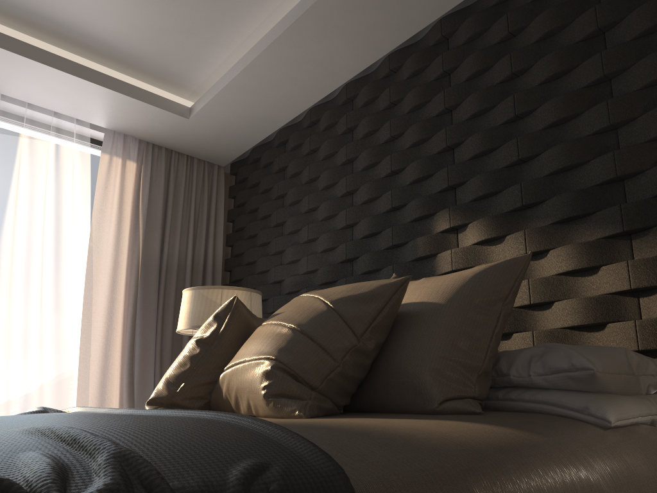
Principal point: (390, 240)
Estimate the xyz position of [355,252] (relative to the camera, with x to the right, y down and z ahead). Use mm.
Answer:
(-195, 64, 3104)

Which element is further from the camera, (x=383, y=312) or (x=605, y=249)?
(x=605, y=249)

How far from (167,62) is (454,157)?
2018mm

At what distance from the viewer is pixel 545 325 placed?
2148mm

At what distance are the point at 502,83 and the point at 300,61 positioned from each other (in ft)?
4.18

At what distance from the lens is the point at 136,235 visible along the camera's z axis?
3.96m

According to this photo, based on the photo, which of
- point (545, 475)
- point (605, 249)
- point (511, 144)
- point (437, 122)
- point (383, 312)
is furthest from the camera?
point (437, 122)

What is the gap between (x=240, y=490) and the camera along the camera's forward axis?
0.69m

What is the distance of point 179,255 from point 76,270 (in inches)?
29.4

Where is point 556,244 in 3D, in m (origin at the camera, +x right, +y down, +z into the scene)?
(0.63, 0.02, 2.14)

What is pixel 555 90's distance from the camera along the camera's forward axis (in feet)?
7.46

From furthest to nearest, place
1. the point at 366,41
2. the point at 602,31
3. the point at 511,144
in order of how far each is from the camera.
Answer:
the point at 366,41 > the point at 511,144 > the point at 602,31

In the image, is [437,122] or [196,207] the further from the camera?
[196,207]

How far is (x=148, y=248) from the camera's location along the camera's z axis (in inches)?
160

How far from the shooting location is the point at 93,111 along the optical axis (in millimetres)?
3732

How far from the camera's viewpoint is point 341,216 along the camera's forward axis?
3263 mm

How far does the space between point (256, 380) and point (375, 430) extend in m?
0.51

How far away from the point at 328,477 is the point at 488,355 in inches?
35.6

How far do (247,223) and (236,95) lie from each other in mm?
1032

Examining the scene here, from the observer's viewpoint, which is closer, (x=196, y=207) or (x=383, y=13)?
(x=383, y=13)

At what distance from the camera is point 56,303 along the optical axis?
357 cm

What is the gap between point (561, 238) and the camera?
2.14 meters

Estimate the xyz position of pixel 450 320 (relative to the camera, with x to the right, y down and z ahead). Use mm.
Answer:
(170, 228, 1615)
